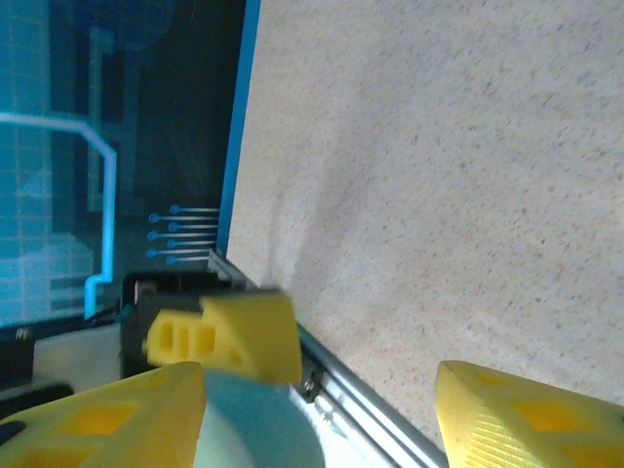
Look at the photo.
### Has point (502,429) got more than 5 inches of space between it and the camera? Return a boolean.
False

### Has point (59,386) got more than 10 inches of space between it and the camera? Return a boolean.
False

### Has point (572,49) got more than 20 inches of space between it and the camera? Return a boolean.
False

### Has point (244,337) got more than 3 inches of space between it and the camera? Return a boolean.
True

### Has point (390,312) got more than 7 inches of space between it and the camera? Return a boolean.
True

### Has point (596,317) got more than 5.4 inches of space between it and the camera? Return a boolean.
True

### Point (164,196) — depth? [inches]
29.2 inches

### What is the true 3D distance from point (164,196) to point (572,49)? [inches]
26.4 inches

